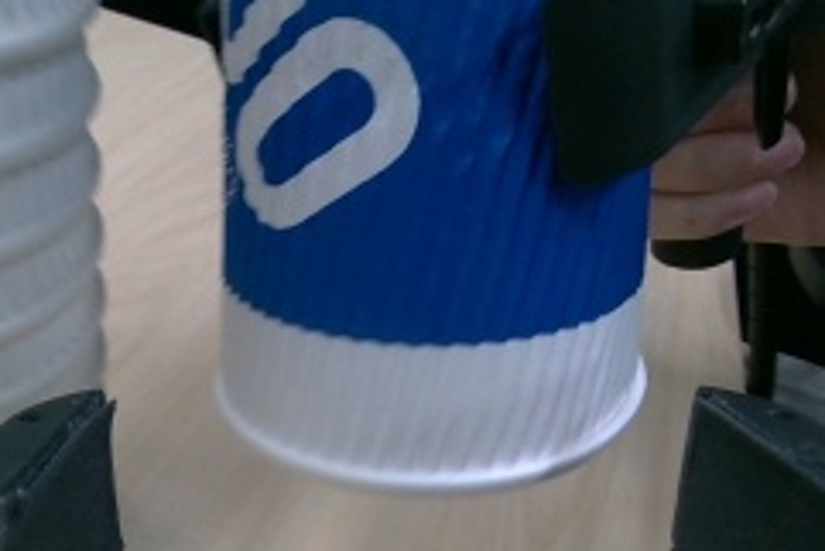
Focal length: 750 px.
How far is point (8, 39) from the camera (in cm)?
9.9
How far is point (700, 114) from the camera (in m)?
0.093
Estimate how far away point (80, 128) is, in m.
0.122
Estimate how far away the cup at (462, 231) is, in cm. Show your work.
True size ≈ 6.0 cm
Opposite edges: (227, 227), (644, 235)
Size in the image = √((644 - 227)² + (235 - 227)²) = 417 px
Distance = focal length · true size / size in the image = 750 · 6.0 / 417 = 10.8 cm
